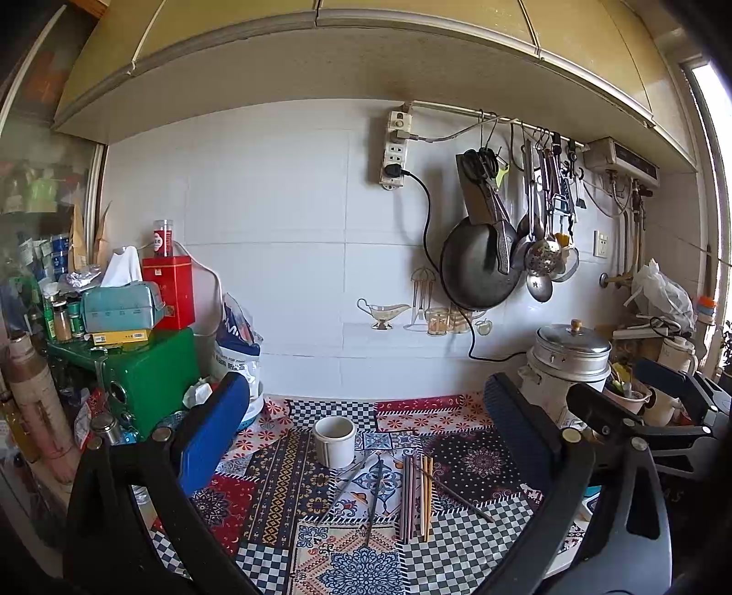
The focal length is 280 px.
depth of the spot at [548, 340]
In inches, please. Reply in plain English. About 23.2 inches.
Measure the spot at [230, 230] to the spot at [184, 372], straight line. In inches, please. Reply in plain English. I'd say 15.3 inches.
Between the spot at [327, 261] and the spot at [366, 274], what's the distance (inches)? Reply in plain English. Approximately 4.0 inches.
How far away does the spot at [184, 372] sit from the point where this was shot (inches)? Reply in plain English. Looks like 23.4 inches.
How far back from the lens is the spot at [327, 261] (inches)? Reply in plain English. Maybe 27.0 inches.
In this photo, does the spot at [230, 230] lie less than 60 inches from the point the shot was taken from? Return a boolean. True
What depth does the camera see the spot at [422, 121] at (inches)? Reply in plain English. Looks like 24.2 inches.
